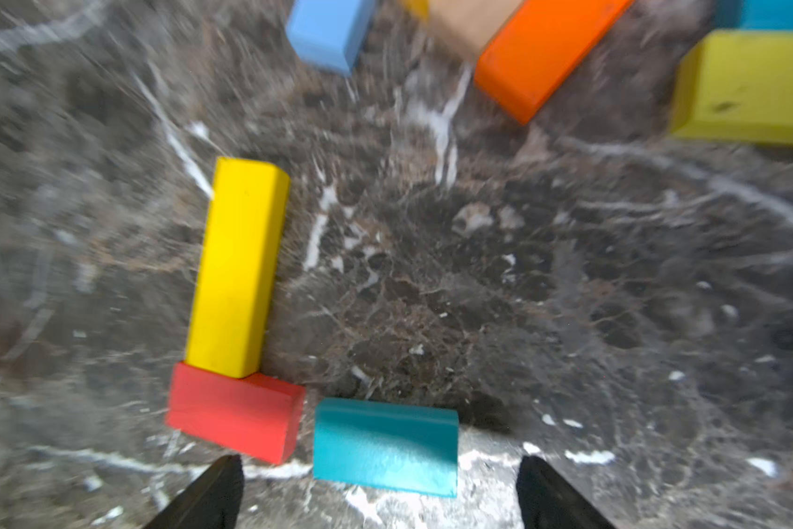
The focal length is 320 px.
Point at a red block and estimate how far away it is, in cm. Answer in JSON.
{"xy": [243, 413], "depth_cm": 14.0}
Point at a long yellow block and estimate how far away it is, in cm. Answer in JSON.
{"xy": [246, 215], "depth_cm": 14.1}
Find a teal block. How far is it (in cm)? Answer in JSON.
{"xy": [380, 445], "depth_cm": 12.6}
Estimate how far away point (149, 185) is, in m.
0.17
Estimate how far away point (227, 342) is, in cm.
14.2
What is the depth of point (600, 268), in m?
0.13
